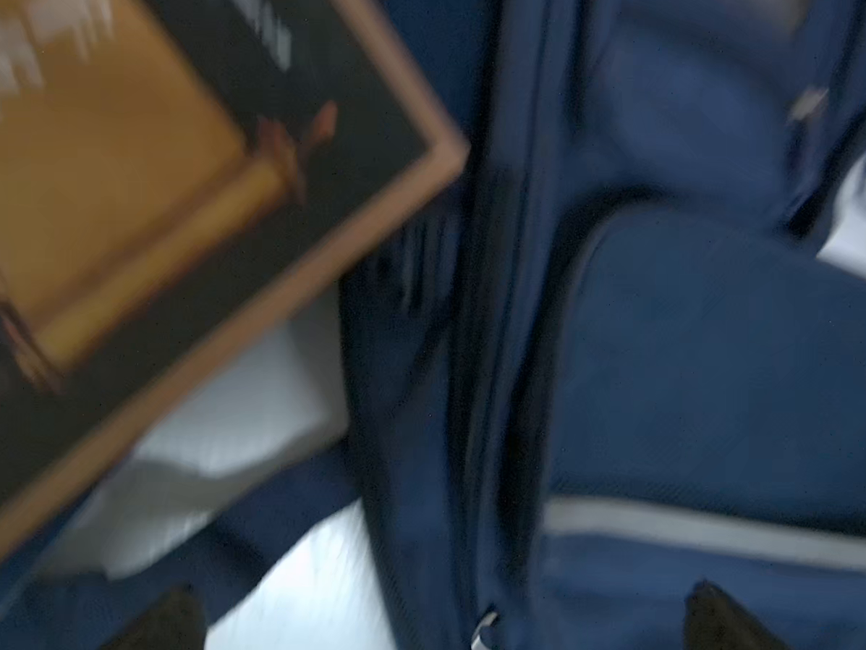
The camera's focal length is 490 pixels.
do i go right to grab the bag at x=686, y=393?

Yes.

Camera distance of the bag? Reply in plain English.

About 0.180 metres from the camera.

